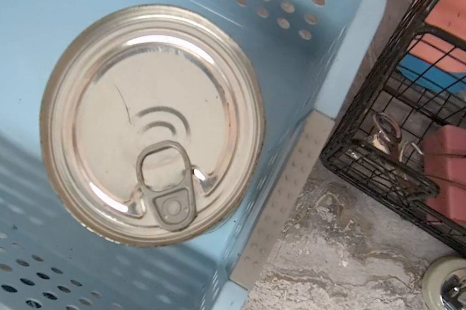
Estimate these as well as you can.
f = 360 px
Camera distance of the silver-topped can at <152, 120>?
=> 14.1 cm or so.
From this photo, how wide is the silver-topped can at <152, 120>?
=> About 8.6 cm.
